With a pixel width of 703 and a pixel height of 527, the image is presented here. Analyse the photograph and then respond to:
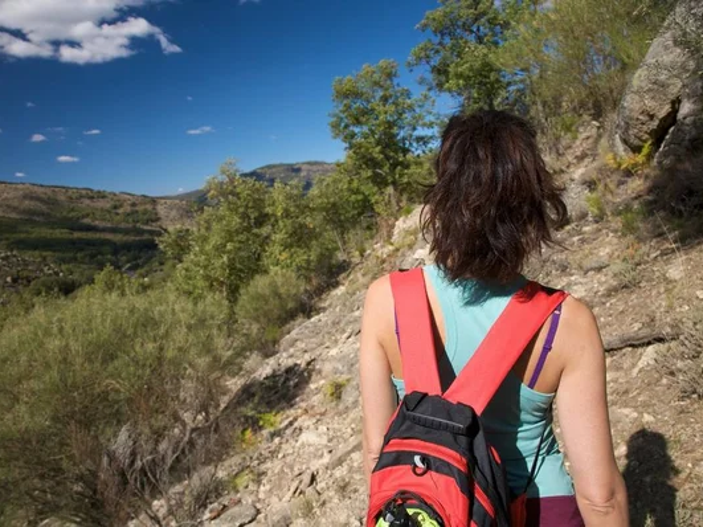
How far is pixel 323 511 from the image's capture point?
4202 millimetres

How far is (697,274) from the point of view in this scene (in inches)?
157

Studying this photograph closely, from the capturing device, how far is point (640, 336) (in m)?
3.66

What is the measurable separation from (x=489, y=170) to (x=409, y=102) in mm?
18361

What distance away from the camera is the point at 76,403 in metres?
6.57

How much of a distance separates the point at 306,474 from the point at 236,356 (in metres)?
4.71

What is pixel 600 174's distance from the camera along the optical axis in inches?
299

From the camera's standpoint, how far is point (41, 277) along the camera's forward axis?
239 feet

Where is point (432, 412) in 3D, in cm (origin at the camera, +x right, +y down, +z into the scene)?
(18, 33, 95)

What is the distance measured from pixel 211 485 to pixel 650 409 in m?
5.49

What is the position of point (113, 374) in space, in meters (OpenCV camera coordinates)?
(-4.00, 1.85, 6.98)

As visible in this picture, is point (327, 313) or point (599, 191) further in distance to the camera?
point (327, 313)

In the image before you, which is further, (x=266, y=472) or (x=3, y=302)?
(x=3, y=302)

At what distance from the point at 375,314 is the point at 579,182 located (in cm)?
815

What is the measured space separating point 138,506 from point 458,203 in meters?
7.79

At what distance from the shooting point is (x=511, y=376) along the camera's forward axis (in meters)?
1.07

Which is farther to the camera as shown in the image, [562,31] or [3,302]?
[3,302]

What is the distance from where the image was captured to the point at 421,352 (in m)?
1.05

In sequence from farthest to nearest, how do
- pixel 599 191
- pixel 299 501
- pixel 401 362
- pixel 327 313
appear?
1. pixel 327 313
2. pixel 599 191
3. pixel 299 501
4. pixel 401 362

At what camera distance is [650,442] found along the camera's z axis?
8.84 ft

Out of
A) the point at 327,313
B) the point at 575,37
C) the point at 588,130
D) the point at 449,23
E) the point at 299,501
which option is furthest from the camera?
the point at 449,23

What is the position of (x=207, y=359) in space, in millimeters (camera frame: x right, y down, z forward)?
(-2781, 1847, 8060)

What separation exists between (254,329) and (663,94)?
36.5 feet
